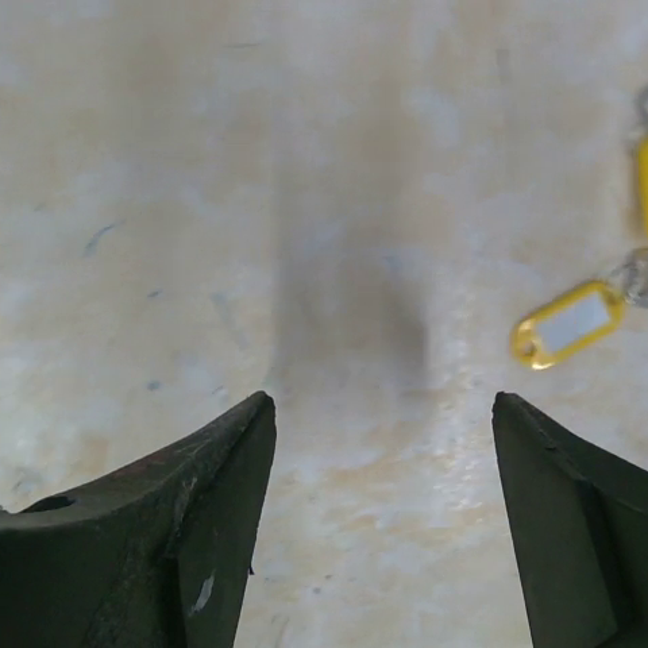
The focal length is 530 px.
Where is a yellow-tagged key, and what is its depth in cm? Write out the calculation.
Position in the image: (582, 316)
Edges: (515, 356), (618, 294)
Size in the image = sqrt((618 - 515)^2 + (356 - 294)^2) = 120 px
Real size: about 5.0 cm
Distance = focal length * real size / size in the image = 530 * 5.0 / 120 = 22.1 cm
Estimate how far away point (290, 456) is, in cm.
21.3
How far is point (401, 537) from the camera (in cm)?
22.3
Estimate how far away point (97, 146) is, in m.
0.187
